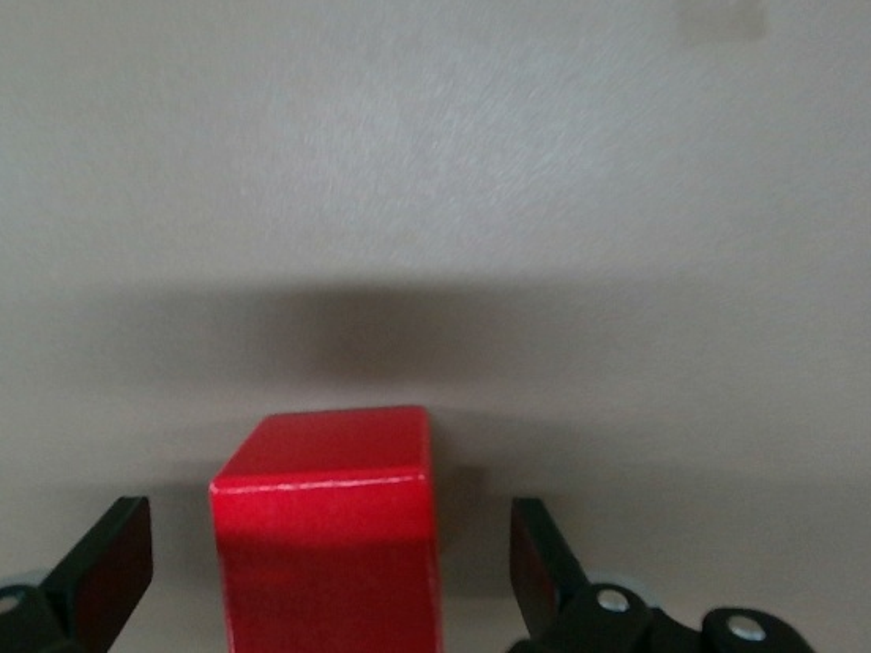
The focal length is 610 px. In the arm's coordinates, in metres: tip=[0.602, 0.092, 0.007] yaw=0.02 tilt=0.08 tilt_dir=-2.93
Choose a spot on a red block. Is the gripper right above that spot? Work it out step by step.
Red block: pixel (321, 527)
Spot straight below the gripper: (332, 512)
Offset right in the picture ≈ 0.003 m
Offset up in the picture ≈ 0.014 m (measured parallel to the ground, though from here the point appears below the landing spot)
Picture right, in the arm's axes = (cos(yaw), sin(yaw)) = (cos(0.02), sin(0.02)) = (1.000, 0.020)
Picture up, in the arm's axes = (-sin(yaw), cos(yaw)) = (-0.020, 1.000)
Move = offset right · picture right + offset up · picture up = 0.003 · (1.000, 0.020) + 0.014 · (-0.020, 1.000) = (0.003, 0.014) m
Goal = tip + move = (0.602, 0.092) + (0.003, 0.014) = (0.605, 0.106) m
Distance to move = √(0.003² + 0.014²) = 0.014 m
Lined up (within 0.02 m)? 0.014 < 0.02, so yes
